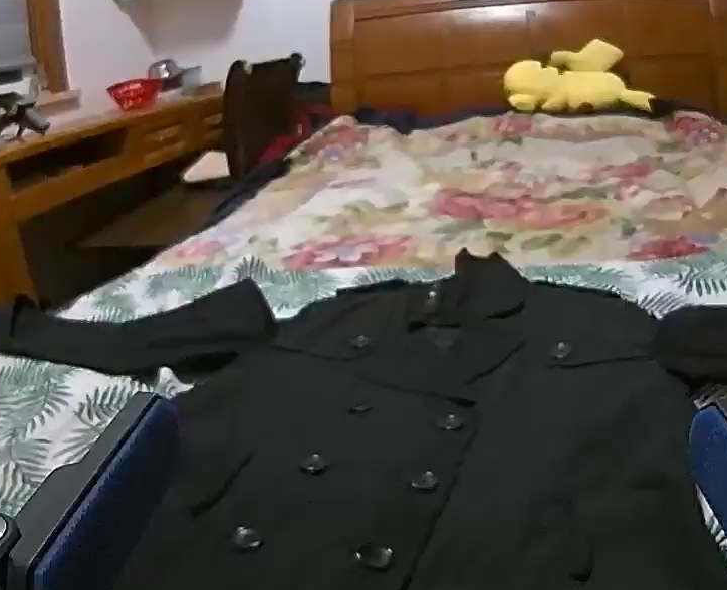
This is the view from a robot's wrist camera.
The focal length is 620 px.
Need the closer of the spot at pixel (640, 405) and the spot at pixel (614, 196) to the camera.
the spot at pixel (640, 405)

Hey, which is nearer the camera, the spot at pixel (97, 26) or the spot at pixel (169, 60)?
the spot at pixel (97, 26)

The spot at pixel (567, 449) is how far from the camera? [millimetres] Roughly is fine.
~462 millimeters

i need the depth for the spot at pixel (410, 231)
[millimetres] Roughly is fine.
~1122 millimeters

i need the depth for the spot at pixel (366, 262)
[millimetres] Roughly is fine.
~990 millimeters

